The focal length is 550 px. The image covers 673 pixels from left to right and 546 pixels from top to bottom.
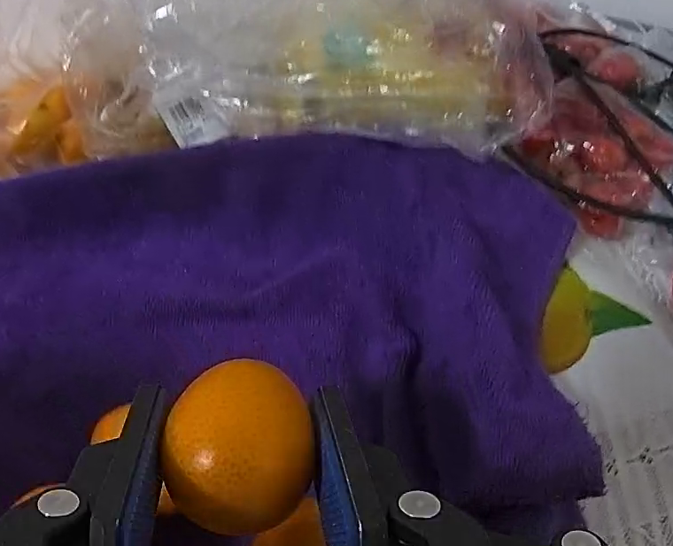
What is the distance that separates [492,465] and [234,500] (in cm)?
6.8

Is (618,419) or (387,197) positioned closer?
(618,419)

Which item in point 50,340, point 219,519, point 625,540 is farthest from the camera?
point 50,340

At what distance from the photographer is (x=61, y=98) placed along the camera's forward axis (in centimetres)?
27.2

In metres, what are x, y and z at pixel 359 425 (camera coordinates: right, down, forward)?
(0.008, 0.047, 0.166)

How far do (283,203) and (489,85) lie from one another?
97 mm

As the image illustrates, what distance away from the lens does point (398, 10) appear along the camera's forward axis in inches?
7.32

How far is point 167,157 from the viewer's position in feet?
0.737

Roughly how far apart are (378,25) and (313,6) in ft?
0.085

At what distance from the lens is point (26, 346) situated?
19.5 centimetres

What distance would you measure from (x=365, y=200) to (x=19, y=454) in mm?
166

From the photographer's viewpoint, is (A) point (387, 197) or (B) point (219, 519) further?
(A) point (387, 197)

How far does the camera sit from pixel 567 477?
0.377ft

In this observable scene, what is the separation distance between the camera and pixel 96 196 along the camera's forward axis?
0.746 feet

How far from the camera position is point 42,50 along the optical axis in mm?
255

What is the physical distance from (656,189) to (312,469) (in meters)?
0.197

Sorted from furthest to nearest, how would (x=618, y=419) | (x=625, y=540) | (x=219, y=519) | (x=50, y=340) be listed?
(x=50, y=340)
(x=618, y=419)
(x=625, y=540)
(x=219, y=519)

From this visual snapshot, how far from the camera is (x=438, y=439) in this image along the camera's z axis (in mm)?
155

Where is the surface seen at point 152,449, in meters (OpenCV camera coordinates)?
(-0.032, 0.032, 0.091)

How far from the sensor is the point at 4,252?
23.0cm

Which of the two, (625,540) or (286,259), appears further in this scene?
(286,259)

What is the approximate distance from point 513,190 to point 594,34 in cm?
14.4

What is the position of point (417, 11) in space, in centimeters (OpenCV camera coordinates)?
(3.3, -9.6, 18.5)
